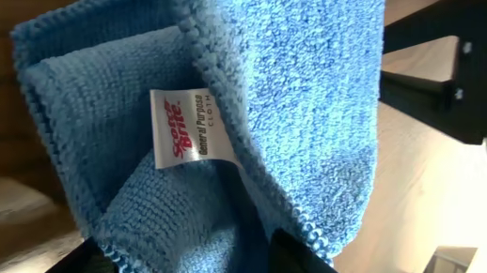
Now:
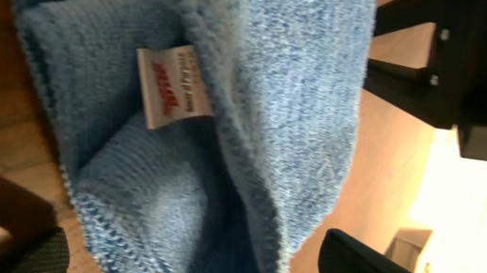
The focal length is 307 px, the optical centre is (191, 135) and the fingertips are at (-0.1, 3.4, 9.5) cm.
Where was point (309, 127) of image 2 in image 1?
[321, 152]
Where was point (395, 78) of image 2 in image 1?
[418, 92]
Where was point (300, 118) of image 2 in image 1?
[311, 146]
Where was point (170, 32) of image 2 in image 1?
[169, 75]
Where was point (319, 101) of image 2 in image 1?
[331, 128]
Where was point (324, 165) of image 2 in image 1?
[341, 190]
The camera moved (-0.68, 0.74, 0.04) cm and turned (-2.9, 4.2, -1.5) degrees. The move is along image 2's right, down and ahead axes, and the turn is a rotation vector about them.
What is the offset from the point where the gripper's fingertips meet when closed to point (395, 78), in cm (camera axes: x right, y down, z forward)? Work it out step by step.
Match in image 1: (418, 92)
Lens distortion: small
Corrected for the turn = (418, 92) rotated by (2.9, -4.2, 1.5) degrees = (388, 84)
Shift in x = 388 - 395 = -7 px, too small to triangulate
Estimated depth ≈ 16.3 cm
Right of the camera ≈ 11.0 cm
Down from the camera ≈ -3.1 cm
From the fingertips = (right, down, depth) - fingertips = (11.0, -3.1, 16.3) - (-0.1, 3.4, 9.5) = (11.1, -6.5, 6.8) cm
Between the fingers? no
